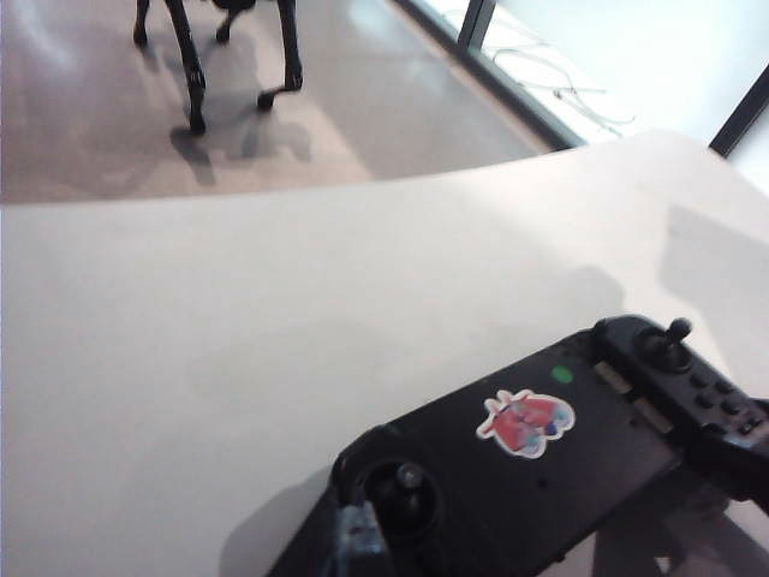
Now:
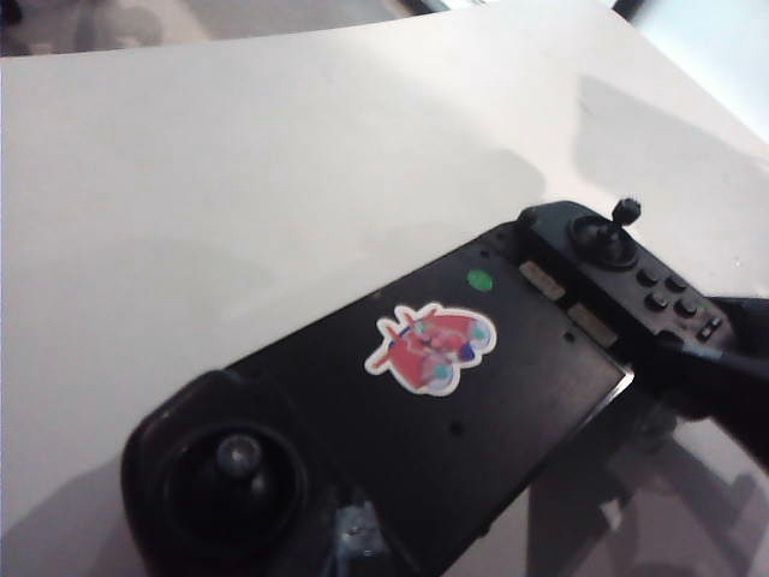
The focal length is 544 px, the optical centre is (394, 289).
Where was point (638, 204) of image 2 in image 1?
[689, 324]
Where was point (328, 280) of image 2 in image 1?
[449, 361]
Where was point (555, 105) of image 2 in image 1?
[644, 230]
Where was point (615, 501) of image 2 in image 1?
[667, 558]
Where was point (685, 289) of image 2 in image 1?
[732, 391]
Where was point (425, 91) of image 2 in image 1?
[531, 220]
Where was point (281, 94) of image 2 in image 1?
[422, 222]
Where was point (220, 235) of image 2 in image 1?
[377, 323]
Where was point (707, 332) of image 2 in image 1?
[748, 427]
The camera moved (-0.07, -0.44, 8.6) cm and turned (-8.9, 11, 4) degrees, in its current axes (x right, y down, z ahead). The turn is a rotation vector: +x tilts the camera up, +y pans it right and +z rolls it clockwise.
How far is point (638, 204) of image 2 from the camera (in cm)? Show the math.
In image 1: (689, 324)
Lens distortion: small
Corrected for the turn = (689, 324) rotated by (8.9, -11, -4) degrees = (565, 224)
Disparity in x = 565 - 638 = -73 px
Pixels from centre = 565 - 394 = 171 px
Depth = (focal length · move right - pixels from centre · move ahead) / disparity = (544 · (-0.07) - 171 · 8.6) / (-73) = (-38.08 - 1470.6) / (-73) = -1508.68 / (-73) = 20.7 cm
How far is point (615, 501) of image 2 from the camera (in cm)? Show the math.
In image 1: (667, 558)
Lens distortion: small
Corrected for the turn = (667, 558) rotated by (8.9, -11, -4) degrees = (548, 431)
Disparity in y = 431 - 501 = -70 px
Pixels from centre = 431 - 289 = 142 px
Depth = (focal length · move down - pixels from centre · move ahead) / disparity = (544 · (-0.44) - 142 · 8.6) / (-70) = (-239.36 - 1221.2) / (-70) = -1460.56 / (-70) = 20.9 cm
